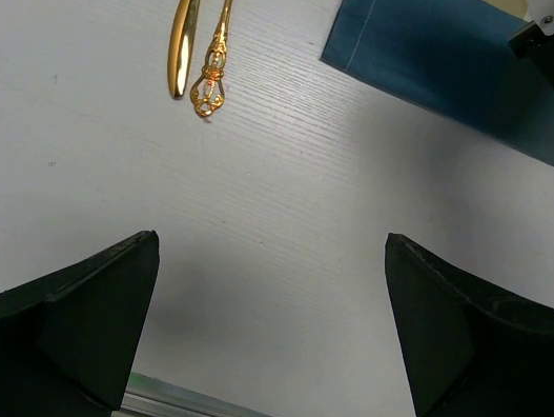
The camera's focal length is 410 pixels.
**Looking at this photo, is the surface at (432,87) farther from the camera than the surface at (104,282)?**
yes

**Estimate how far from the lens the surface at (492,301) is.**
0.083 m

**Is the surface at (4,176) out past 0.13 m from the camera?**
yes

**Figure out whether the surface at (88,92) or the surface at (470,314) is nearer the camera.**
the surface at (470,314)

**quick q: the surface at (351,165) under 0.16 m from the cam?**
no

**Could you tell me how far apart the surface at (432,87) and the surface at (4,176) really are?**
0.338 m

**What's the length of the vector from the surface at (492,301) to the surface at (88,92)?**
0.310 m

